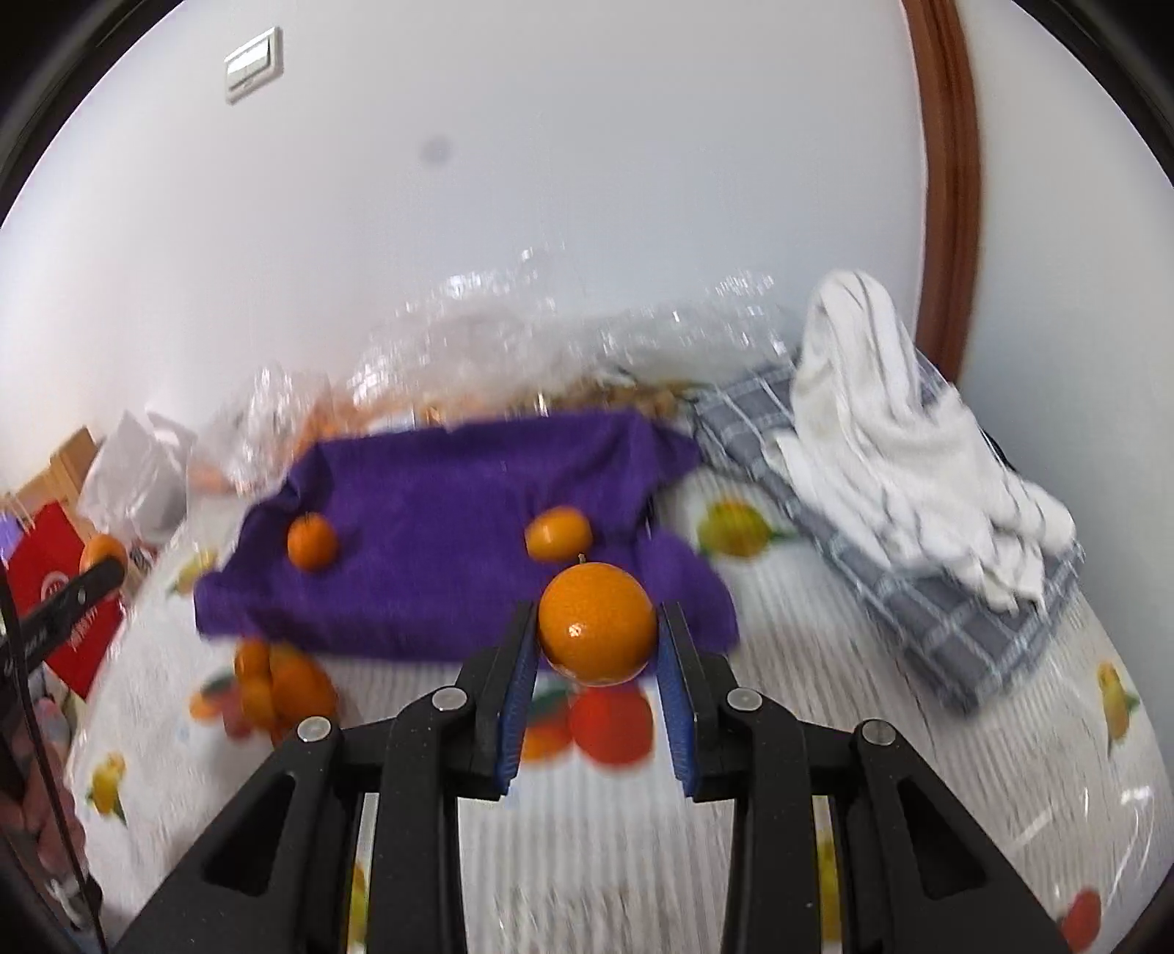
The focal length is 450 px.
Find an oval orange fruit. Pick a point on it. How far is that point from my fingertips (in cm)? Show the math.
Where the fingertips would meet: pixel (600, 623), depth ≈ 12.9 cm
Oval orange fruit: pixel (556, 534), depth ≈ 27.6 cm
Ahead = object depth - fingertip depth = 27.6 - 12.9 = 14.7 cm
Right of the fingertips ≈ -2.6 cm
Down from the fingertips ≈ -1.5 cm
Total distance = √(ahead² + right² + down²) = √(14.7² + (-2.6)² + (-1.5)²) = 15.0 cm
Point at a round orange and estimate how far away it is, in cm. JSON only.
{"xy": [596, 617], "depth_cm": 10.3}
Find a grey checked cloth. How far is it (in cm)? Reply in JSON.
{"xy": [972, 650], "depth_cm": 17.1}
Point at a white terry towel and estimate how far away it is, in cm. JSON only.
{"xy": [910, 481], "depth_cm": 22.7}
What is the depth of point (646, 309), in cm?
35.0
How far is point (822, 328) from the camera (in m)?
0.34
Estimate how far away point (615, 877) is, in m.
0.14
